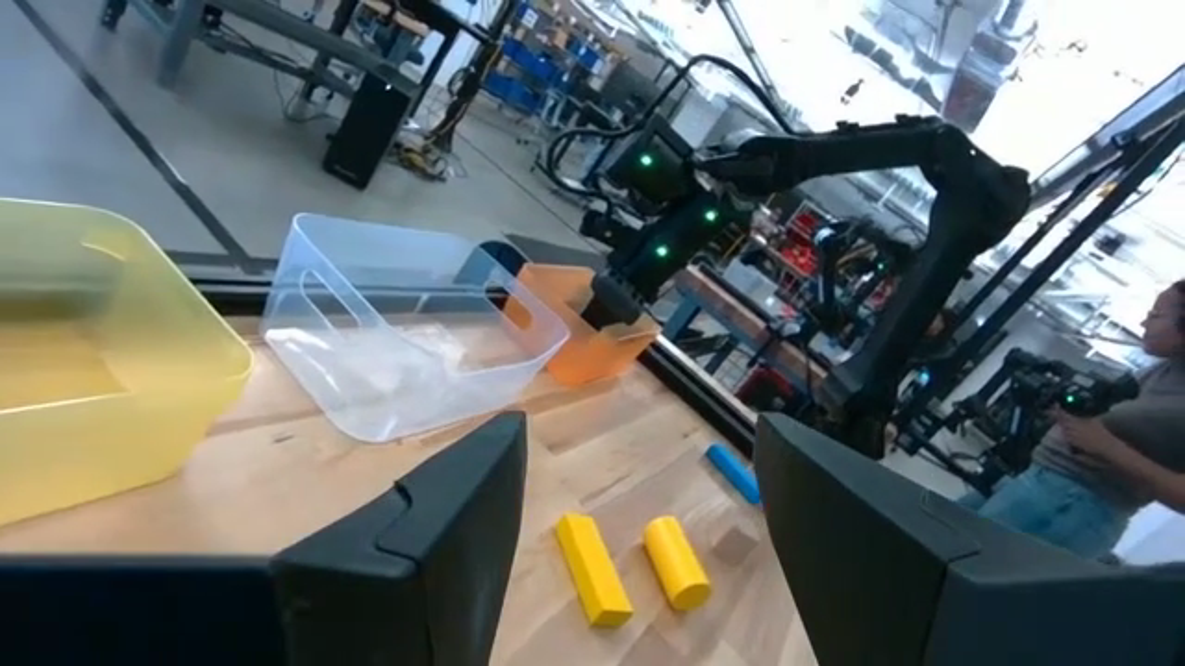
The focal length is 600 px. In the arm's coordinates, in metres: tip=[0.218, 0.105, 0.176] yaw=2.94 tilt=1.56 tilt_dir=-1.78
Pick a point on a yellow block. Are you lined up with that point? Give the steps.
Yellow block: at (586, 554)
Going straight down, the gripper lands: below the image
Offset right in the image ~ 0.098 m
Offset up in the image ~ 0.213 m
Image right, in the arm's axes = (cos(yaw), sin(yaw)) = (cos(2.94), sin(2.94)) = (-0.980, 0.200)
Image up, in the arm's axes = (-sin(yaw), cos(yaw)) = (-0.200, -0.980)
Move = offset right * image right + offset up * image up = 0.098 * (-0.980, 0.200) + 0.213 * (-0.200, -0.980) = (-0.139, -0.189) m
New position = tip + move = (0.218, 0.105) + (-0.139, -0.189) = (0.079, -0.084) m
Length of the move = sqrt((-0.139)**2 + (-0.189)**2) = 0.235 m
Lined up (within 0.02 m)? 0.235 >= 0.02, so no
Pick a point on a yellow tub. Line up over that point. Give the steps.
Yellow tub: at (124, 359)
Going straight down, the gripper lands: below the image
Offset right in the image ~ -0.174 m
Offset up in the image ~ 0.178 m
Image right, in the arm's axes = (cos(yaw), sin(yaw)) = (cos(2.94), sin(2.94)) = (-0.980, 0.200)
Image up, in the arm's axes = (-sin(yaw), cos(yaw)) = (-0.200, -0.980)
Move = offset right * image right + offset up * image up = -0.174 * (-0.980, 0.200) + 0.178 * (-0.200, -0.980) = (0.135, -0.209) m
New position = tip + move = (0.218, 0.105) + (0.135, -0.209) = (0.353, -0.104) m
Length of the move = sqrt(0.135**2 + (-0.209)**2) = 0.249 m
Lined up before the move (within 0.02 m)? 0.249 >= 0.02, so no
